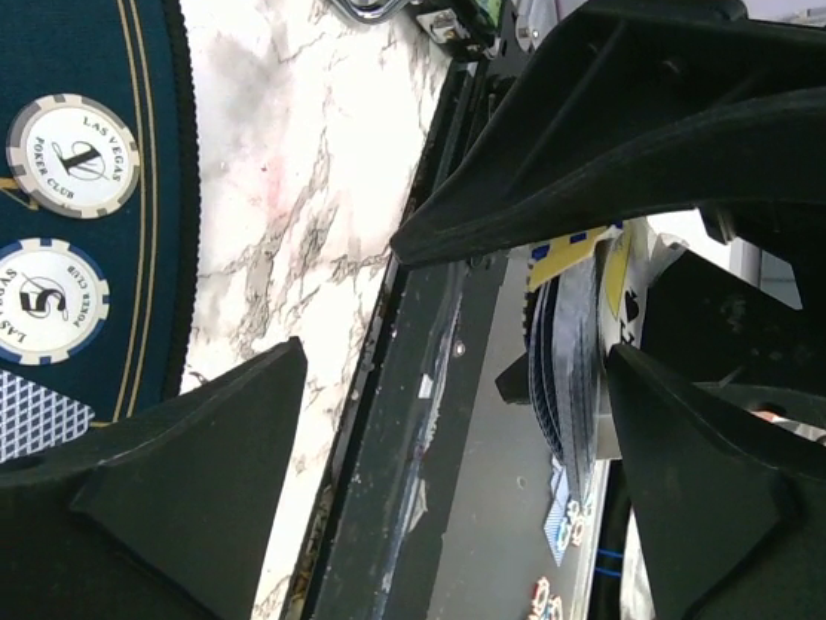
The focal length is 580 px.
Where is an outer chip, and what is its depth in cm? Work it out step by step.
Location: (75, 159)
Endpoints: (37, 200), (111, 110)
Apparent size = √((111 − 37)² + (200 − 110)²) = 117 px
True size ≈ 3.9 cm
Depth = focal length × true size / apparent size = 580 × 3.9 / 117 = 19.3 cm
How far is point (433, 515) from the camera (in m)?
0.414
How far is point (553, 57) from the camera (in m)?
0.147
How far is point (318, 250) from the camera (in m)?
0.304
